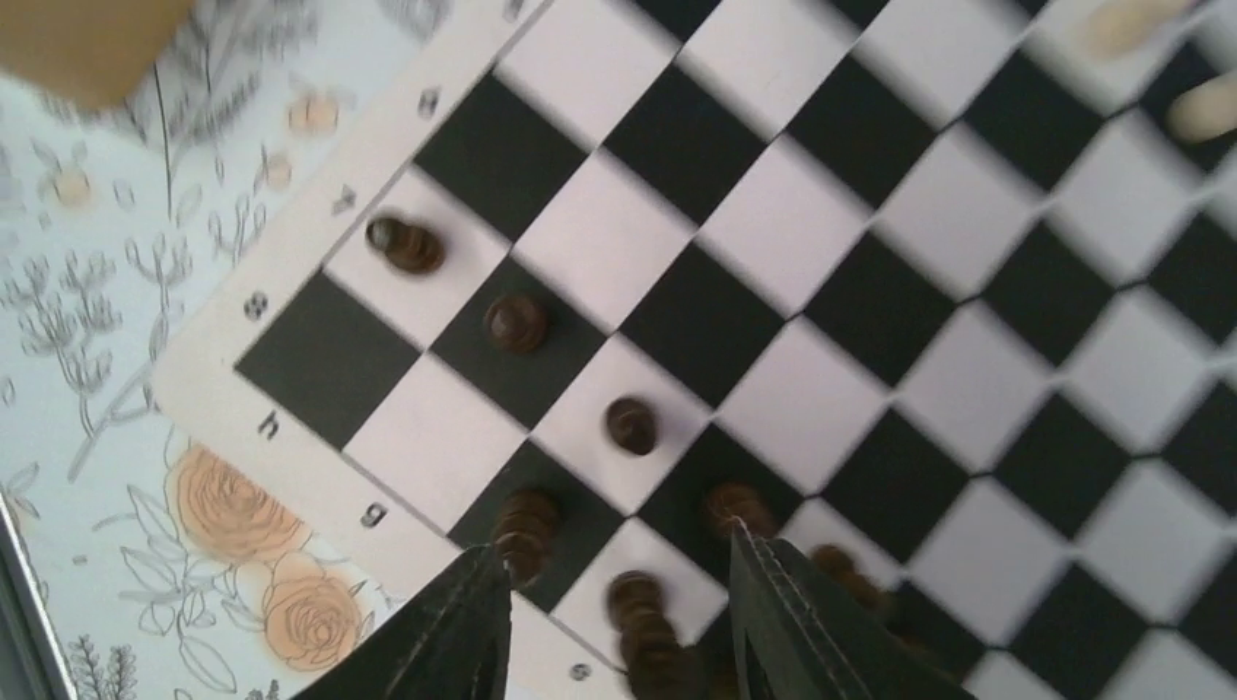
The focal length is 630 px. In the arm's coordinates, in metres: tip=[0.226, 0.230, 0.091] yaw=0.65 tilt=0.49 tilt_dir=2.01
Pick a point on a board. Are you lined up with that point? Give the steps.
Board: pixel (852, 215)
Going straight down, the gripper lands at: (604, 484)
Gap right in the picture ≈ 0.072 m
Gap up in the picture ≈ 0.077 m
Picture right, in the arm's axes = (cos(yaw), sin(yaw)) = (cos(0.65), sin(0.65)) = (0.796, 0.605)
Picture up, in the arm's axes = (-sin(yaw), cos(yaw)) = (-0.605, 0.796)
Move = gap right × picture right + gap up × picture up = 0.072 × (0.796, 0.605) + 0.077 × (-0.605, 0.796) = (0.011, 0.105) m
Goal = tip + move = (0.226, 0.230) + (0.011, 0.105) = (0.237, 0.335) m
Length of the move = √(0.011² + 0.105²) = 0.106 m
Lined up (within 0.02 m)? 0.106 ≥ 0.02, so no
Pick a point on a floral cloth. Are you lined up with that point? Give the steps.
Floral cloth: pixel (212, 605)
Going straight down, the gripper lands at: (604, 484)
Gap right in the picture ≈ -0.110 m
Gap up in the picture ≈ -0.033 m
Picture right, in the arm's axes = (cos(yaw), sin(yaw)) = (cos(0.65), sin(0.65)) = (0.796, 0.605)
Picture up, in the arm's axes = (-sin(yaw), cos(yaw)) = (-0.605, 0.796)
Move = gap right × picture right + gap up × picture up = -0.110 × (0.796, 0.605) + (-0.033) × (-0.605, 0.796) = (-0.068, -0.093) m
Goal = tip + move = (0.226, 0.230) + (-0.068, -0.093) = (0.158, 0.137) m
Length of the move = √((-0.068)² + (-0.093)²) = 0.115 m
Lined up (within 0.02 m)? 0.115 ≥ 0.02, so no
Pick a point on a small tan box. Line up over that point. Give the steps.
Small tan box: pixel (79, 44)
Going straight down, the gripper lands at: (604, 484)
Gap right in the picture ≈ -0.129 m
Gap up in the picture ≈ 0.112 m
Picture right, in the arm's axes = (cos(yaw), sin(yaw)) = (cos(0.65), sin(0.65)) = (0.796, 0.605)
Picture up, in the arm's axes = (-sin(yaw), cos(yaw)) = (-0.605, 0.796)
Move = gap right × picture right + gap up × picture up = -0.129 × (0.796, 0.605) + 0.112 × (-0.605, 0.796) = (-0.170, 0.011) m
Goal = tip + move = (0.226, 0.230) + (-0.170, 0.011) = (0.056, 0.241) m
Length of the move = √((-0.170)² + 0.011²) = 0.170 m
Lined up before moving (within 0.02 m)? 0.170 ≥ 0.02, so no
